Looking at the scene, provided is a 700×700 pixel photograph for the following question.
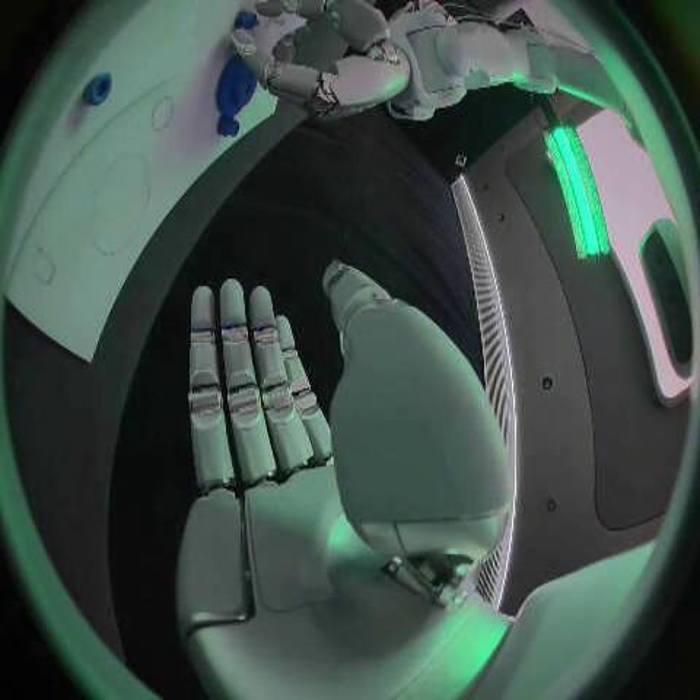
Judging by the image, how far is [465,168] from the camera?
2034 mm

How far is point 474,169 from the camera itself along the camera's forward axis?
1.916 metres

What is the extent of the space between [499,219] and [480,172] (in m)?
0.779

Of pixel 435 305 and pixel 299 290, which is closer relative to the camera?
pixel 299 290

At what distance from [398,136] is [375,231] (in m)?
1.620

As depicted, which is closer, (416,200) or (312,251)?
(312,251)

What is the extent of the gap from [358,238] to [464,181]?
245.4 centimetres

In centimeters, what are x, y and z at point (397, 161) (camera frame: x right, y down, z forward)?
(47.5, -138.0, 146.0)

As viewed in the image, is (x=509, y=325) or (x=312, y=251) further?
(x=509, y=325)

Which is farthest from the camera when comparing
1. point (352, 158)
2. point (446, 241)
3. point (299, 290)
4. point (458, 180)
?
point (458, 180)

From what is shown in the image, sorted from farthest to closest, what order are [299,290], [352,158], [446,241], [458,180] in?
[458,180] > [446,241] > [352,158] > [299,290]

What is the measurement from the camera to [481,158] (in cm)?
179.6

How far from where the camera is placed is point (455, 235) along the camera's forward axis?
1.793 meters

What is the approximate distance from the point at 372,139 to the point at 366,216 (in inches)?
36.43

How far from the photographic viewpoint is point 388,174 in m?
1.294

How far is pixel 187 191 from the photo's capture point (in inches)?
5.91

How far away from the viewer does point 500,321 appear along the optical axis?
1454 millimetres

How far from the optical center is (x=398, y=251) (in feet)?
3.617

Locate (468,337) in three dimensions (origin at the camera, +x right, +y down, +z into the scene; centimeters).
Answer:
(99.4, -7.1, 140.7)

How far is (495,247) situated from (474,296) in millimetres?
525

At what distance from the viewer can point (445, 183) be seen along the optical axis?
2.157 metres

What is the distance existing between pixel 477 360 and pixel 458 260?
0.801m

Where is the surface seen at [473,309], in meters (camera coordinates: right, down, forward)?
(1.187, -0.289, 1.595)
